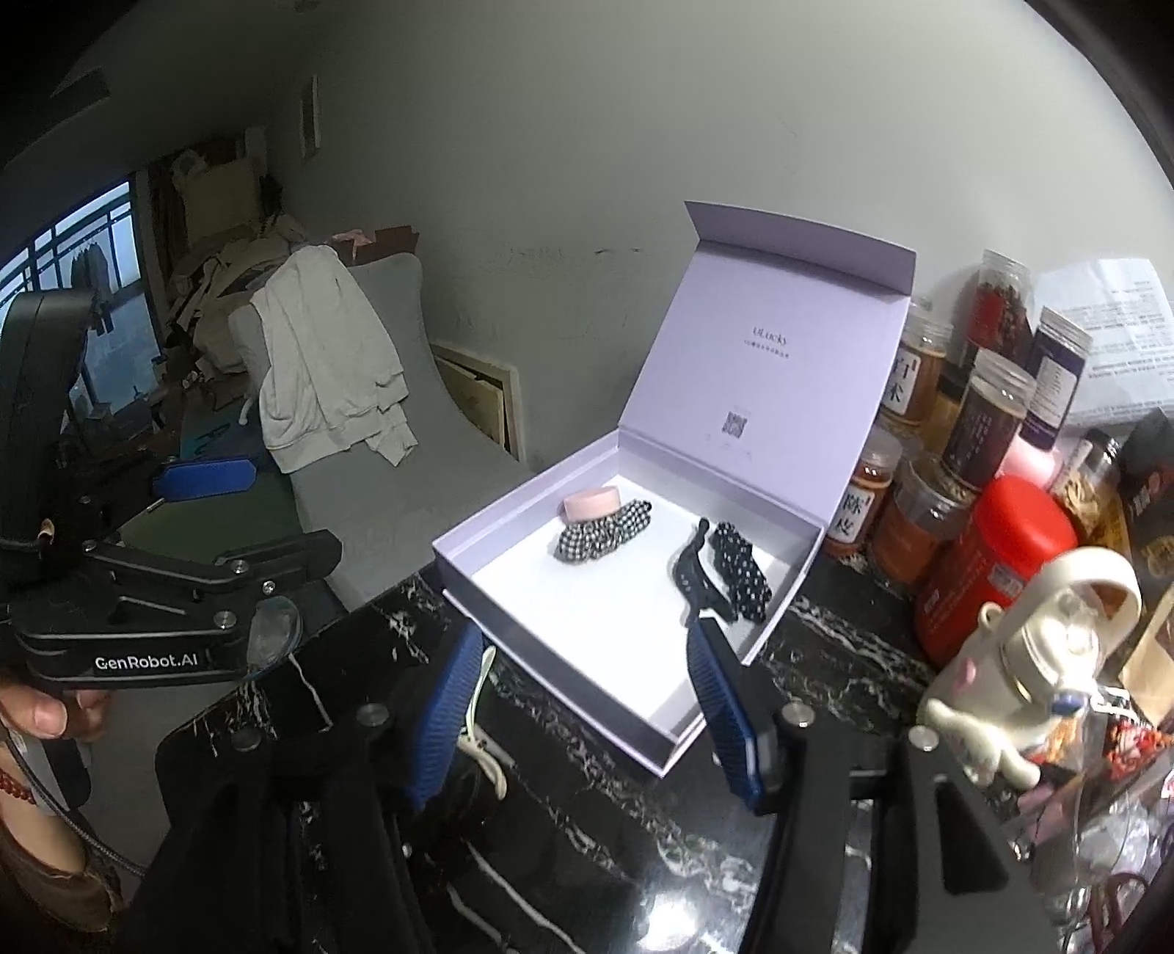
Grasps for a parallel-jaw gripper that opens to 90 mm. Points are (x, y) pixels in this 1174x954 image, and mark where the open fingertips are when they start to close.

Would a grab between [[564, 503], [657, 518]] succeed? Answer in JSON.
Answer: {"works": false, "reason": "blocked"}

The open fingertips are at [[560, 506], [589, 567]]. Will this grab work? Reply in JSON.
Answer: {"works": false, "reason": "blocked"}

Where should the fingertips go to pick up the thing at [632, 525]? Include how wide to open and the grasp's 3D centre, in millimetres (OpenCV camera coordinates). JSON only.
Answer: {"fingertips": [[554, 543], [644, 539]], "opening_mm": 78, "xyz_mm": [14, 28, 389]}

